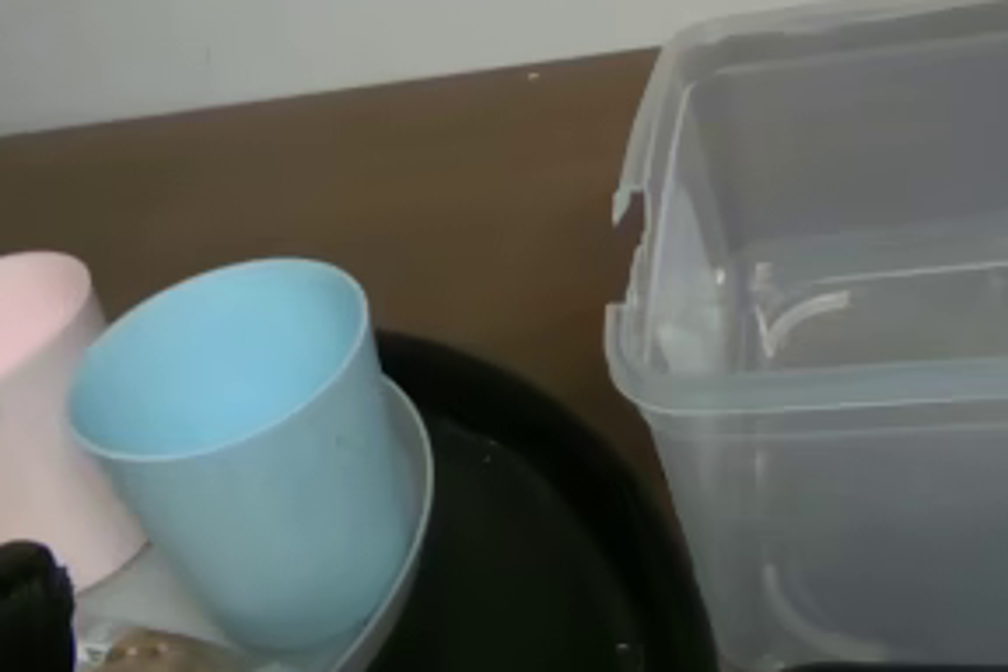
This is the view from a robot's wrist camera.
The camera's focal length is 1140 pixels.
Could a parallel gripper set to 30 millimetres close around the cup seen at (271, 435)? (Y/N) N
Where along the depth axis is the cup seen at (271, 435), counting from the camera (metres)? approx. 0.25 metres
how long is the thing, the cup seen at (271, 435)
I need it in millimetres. approx. 100 millimetres
